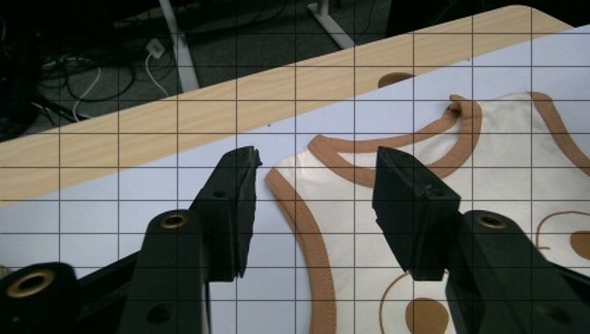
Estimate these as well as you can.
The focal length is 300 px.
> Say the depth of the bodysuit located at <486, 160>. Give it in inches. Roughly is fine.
9
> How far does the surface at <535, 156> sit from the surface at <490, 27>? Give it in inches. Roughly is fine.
9
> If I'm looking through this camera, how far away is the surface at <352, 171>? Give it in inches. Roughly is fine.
8
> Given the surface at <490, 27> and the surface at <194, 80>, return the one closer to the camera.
surface at <490, 27>
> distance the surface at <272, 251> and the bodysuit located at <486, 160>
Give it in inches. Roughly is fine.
7
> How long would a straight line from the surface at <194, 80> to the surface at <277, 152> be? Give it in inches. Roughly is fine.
47
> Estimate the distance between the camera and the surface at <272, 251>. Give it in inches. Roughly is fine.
7
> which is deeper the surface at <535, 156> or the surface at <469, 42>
surface at <469, 42>
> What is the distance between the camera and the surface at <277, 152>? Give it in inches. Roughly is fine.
9
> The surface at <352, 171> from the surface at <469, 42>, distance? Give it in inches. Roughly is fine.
10
